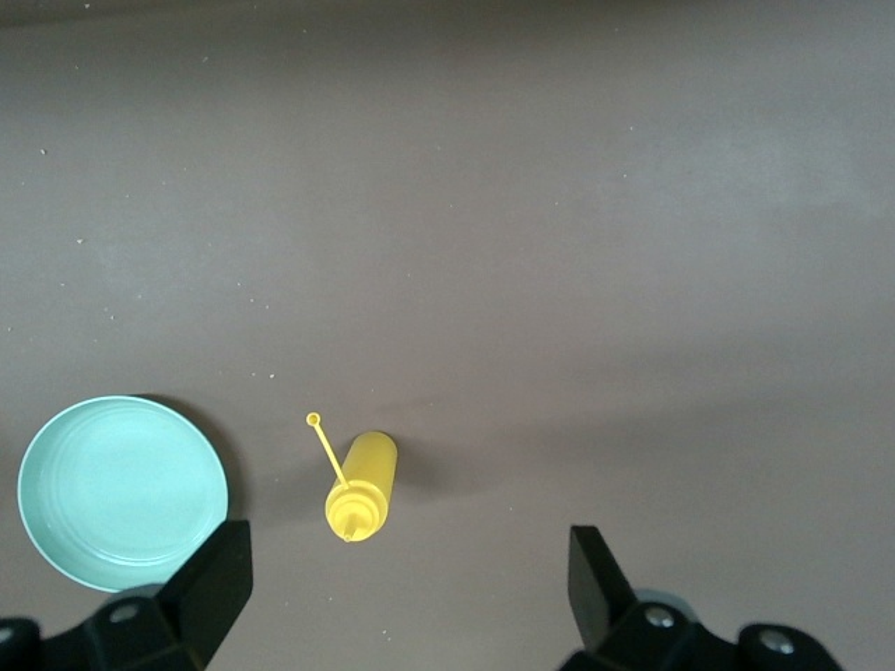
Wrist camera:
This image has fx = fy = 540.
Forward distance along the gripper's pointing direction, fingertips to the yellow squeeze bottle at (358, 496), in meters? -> 0.234 m
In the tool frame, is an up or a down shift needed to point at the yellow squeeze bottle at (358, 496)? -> down
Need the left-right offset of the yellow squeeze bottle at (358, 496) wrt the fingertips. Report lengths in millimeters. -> 56 mm left
